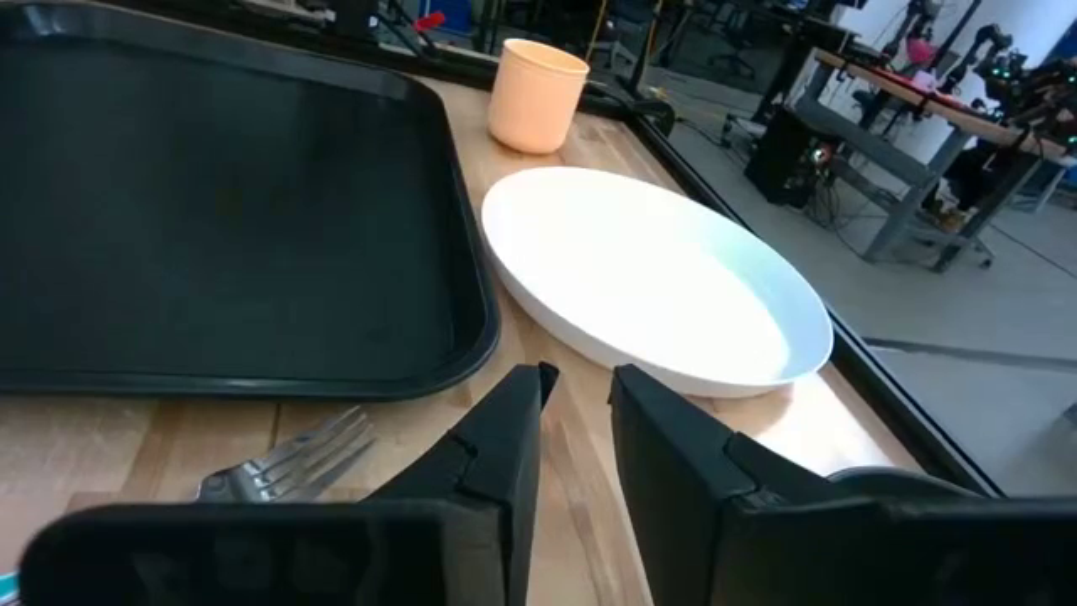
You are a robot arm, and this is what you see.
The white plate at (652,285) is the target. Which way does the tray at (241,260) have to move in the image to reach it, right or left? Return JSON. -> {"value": "right"}
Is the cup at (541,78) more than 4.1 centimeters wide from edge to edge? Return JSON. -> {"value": true}
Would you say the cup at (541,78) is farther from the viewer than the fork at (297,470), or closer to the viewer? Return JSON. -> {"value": "farther"}
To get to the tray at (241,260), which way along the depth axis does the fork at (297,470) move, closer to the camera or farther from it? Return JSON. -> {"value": "farther"}
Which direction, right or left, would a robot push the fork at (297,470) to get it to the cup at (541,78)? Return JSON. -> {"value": "right"}
